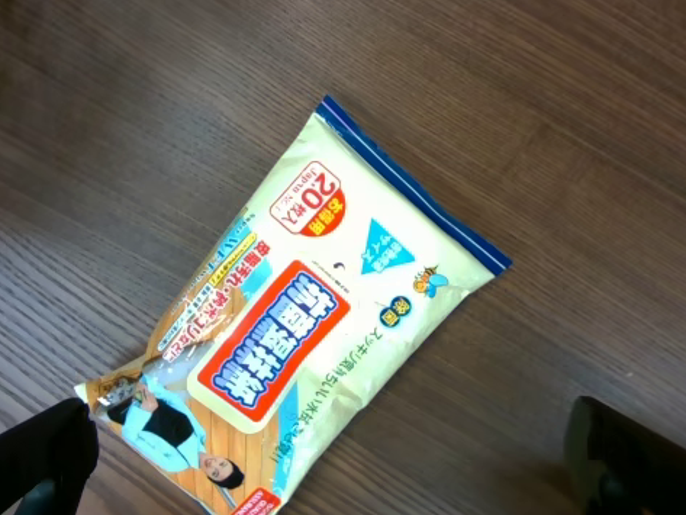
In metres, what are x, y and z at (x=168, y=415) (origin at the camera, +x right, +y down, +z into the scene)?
(-0.092, 0.084, 0.245)

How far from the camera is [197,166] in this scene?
27.6 cm

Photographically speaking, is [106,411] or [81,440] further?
[106,411]

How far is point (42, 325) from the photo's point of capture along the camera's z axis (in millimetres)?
288

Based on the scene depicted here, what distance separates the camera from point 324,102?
262mm

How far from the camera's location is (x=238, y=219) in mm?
259

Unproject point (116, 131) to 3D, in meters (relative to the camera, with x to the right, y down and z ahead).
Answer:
(-0.135, -0.075, 0.274)

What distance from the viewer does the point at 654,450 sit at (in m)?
0.07

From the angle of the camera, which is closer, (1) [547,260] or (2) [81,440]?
(2) [81,440]

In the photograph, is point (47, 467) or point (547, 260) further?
point (547, 260)

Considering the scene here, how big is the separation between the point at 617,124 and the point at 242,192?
220 mm

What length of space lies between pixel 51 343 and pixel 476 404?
0.27 metres

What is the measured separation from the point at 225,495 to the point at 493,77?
0.28 m

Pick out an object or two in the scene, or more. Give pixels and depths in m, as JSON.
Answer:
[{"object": "packet", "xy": [316, 308], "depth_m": 0.256}]

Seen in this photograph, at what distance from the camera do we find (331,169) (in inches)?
10.21

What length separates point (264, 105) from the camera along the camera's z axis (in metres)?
0.27

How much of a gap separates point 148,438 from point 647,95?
33.7 cm

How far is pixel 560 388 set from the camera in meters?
0.29
